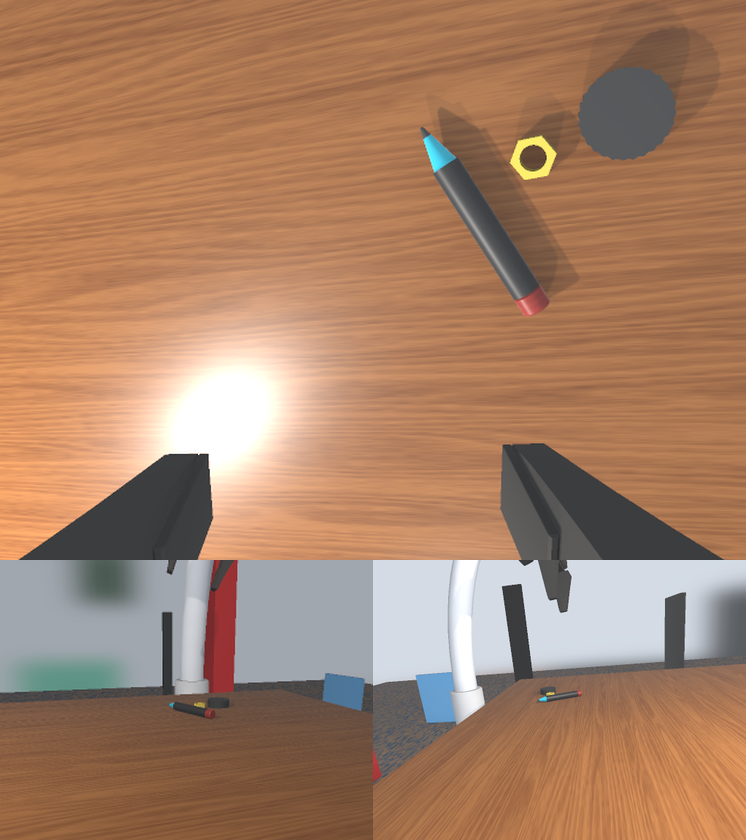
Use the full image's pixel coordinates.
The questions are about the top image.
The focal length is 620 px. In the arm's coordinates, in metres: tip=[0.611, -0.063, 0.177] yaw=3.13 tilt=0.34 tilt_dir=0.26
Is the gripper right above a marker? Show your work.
Marker: pixel (485, 228)
Spot straight below the gripper: (483, 250)
Error right in the picture: about 0.003 m
Error up in the picture: about 0.016 m
Picture right, in the arm's axes = (cos(yaw), sin(yaw)) = (cos(3.13), sin(3.13)) = (-1.000, 0.012)
Picture up, in the arm's axes = (-sin(yaw), cos(yaw)) = (-0.012, -1.000)
Move = error right * picture right + error up * picture up = 0.003 * (-1.000, 0.012) + 0.016 * (-0.012, -1.000) = (-0.003, -0.016) m
New position = tip + move = (0.611, -0.063) + (-0.003, -0.016) = (0.608, -0.079) m
Distance to move = sqrt((-0.003)^2 + (-0.016)^2) = 0.016 m
Lined up (within 0.02 m)? 0.016 < 0.02, so yes
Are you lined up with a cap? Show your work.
Cap: pixel (626, 113)
Spot straight below the gripper: (483, 250)
Error right in the picture: about 0.063 m
Error up in the picture: about 0.072 m
Picture right, in the arm's axes = (cos(yaw), sin(yaw)) = (cos(3.13), sin(3.13)) = (-1.000, 0.012)
Picture up, in the arm's axes = (-sin(yaw), cos(yaw)) = (-0.012, -1.000)
Move = error right * picture right + error up * picture up = 0.063 * (-1.000, 0.012) + 0.072 * (-0.012, -1.000) = (-0.064, -0.071) m
New position = tip + move = (0.611, -0.063) + (-0.064, -0.071) = (0.547, -0.134) m
Distance to move = sqrt((-0.064)^2 + (-0.071)^2) = 0.096 m
Lined up (within 0.02 m)? 0.096 >= 0.02, so no
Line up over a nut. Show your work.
Nut: pixel (529, 171)
Spot straight below the gripper: (483, 250)
Error right in the picture: about 0.022 m
Error up in the picture: about 0.043 m
Picture right, in the arm's axes = (cos(yaw), sin(yaw)) = (cos(3.13), sin(3.13)) = (-1.000, 0.012)
Picture up, in the arm's axes = (-sin(yaw), cos(yaw)) = (-0.012, -1.000)
Move = error right * picture right + error up * picture up = 0.022 * (-1.000, 0.012) + 0.043 * (-0.012, -1.000) = (-0.023, -0.043) m
New position = tip + move = (0.611, -0.063) + (-0.023, -0.043) = (0.588, -0.106) m
Distance to move = sqrt((-0.023)^2 + (-0.043)^2) = 0.049 m
Lined up before moving (within 0.02 m)? 0.049 >= 0.02, so no
